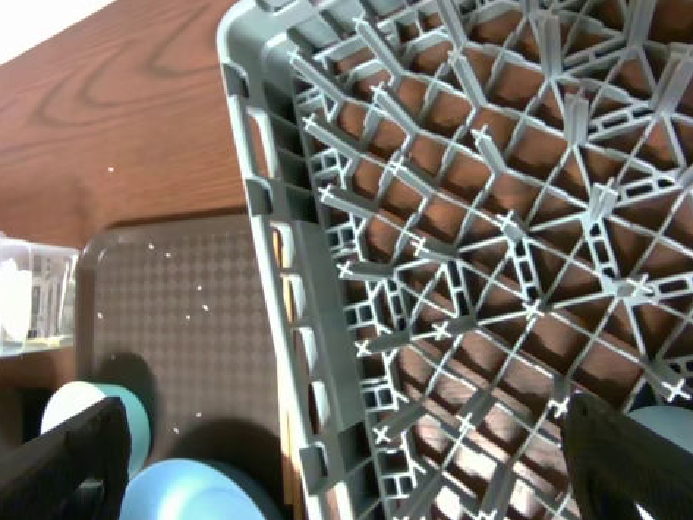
> Camera distance of the grey rack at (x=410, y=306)?
37.3 cm
> Give me the side offset to the grey rack, measured from the fingertips.
4.6 cm right
